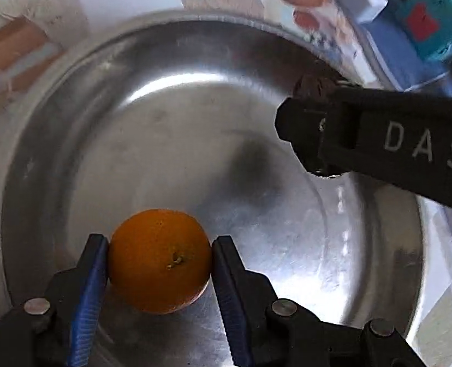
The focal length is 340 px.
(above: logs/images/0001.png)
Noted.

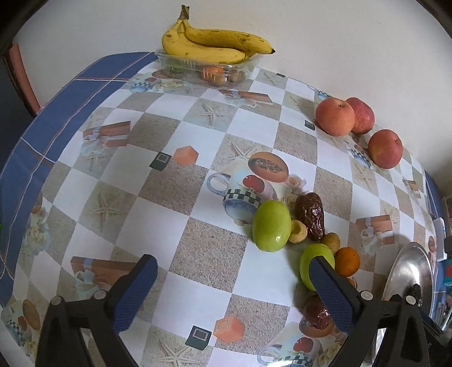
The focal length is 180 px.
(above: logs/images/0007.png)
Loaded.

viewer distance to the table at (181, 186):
0.202 m
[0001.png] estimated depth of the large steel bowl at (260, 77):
0.198 m
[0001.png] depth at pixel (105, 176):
0.151 m
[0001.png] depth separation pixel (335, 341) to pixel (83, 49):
0.058 m
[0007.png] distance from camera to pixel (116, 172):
0.201 m
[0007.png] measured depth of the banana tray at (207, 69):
0.273 m
